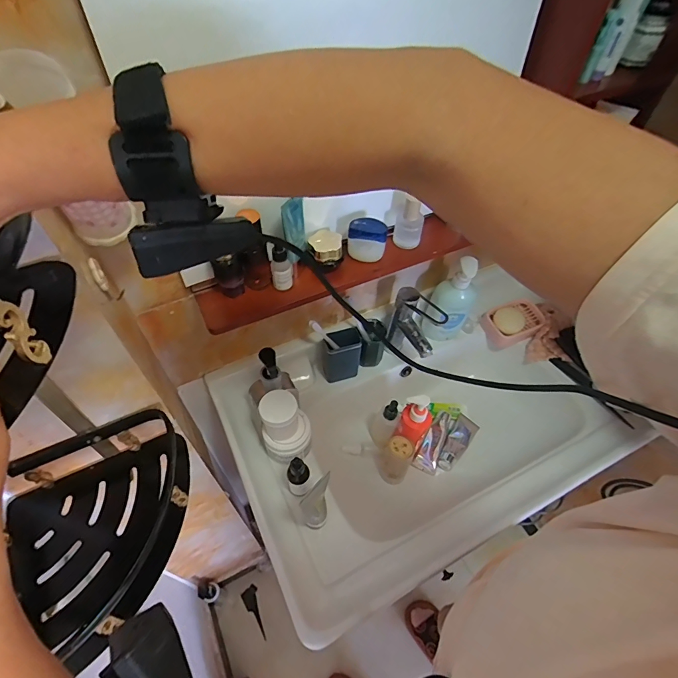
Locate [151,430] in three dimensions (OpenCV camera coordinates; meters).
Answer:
(-0.260, 0.127, 0.538)

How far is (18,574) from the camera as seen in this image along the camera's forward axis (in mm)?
431

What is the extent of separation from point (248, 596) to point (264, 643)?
0.135 metres

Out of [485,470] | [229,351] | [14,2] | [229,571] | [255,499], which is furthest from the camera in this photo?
[229,571]

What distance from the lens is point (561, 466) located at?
703 mm

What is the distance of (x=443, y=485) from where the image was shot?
2.686 feet

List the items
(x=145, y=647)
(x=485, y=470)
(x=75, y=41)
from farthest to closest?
(x=485, y=470), (x=75, y=41), (x=145, y=647)

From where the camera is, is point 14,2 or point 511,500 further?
point 511,500

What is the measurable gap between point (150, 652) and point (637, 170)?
31.6cm

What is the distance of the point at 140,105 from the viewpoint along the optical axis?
17.7cm

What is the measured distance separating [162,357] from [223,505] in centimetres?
36.4

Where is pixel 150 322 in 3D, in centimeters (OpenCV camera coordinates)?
(-29.1, -2.5, 59.8)

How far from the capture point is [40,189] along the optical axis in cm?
18.9

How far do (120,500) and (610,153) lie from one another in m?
0.580

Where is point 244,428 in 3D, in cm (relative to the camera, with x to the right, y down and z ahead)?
(-17.8, 16.7, 73.0)

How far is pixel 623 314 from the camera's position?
0.571ft

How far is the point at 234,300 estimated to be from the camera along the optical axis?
23.19 inches

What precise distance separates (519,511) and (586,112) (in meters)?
0.664

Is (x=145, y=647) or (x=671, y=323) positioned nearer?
(x=671, y=323)

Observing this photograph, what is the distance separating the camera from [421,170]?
19.8 cm

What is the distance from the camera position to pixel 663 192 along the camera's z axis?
15.9 centimetres

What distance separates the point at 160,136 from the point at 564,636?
33.6 centimetres

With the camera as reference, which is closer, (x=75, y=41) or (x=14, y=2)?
(x=14, y=2)
